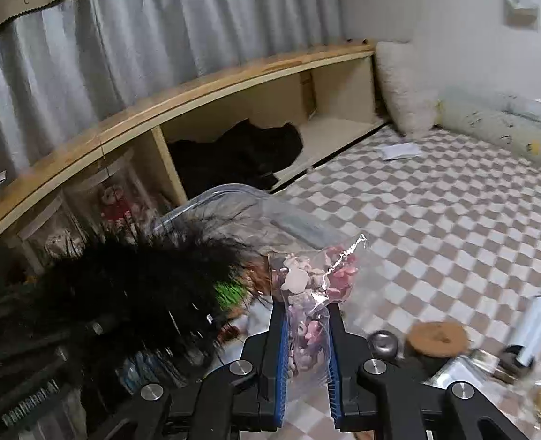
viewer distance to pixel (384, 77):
78.0 cm
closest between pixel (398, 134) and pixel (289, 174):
pixel (289, 174)
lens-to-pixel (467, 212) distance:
55.5 cm
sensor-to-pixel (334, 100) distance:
97.5 cm
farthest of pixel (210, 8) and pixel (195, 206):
pixel (210, 8)
